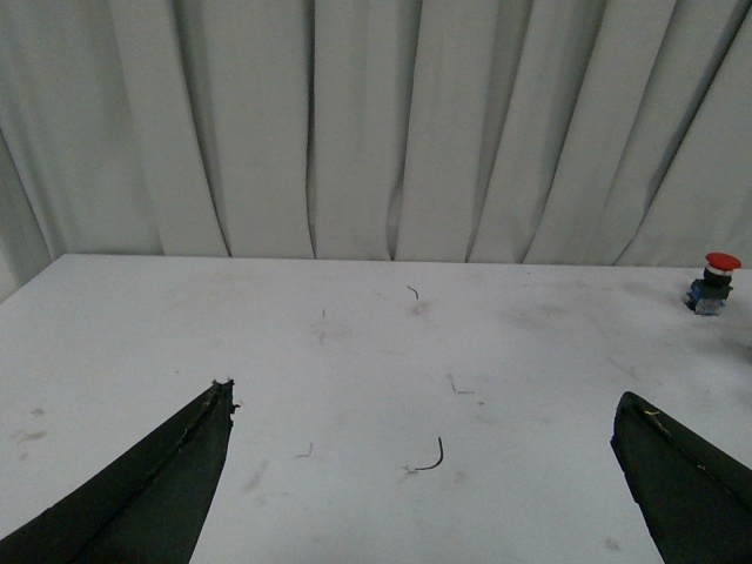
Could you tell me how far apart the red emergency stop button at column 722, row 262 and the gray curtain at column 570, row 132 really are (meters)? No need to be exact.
A string stretched from the red emergency stop button at column 722, row 262 to the gray curtain at column 570, row 132 would measure 0.25 metres.
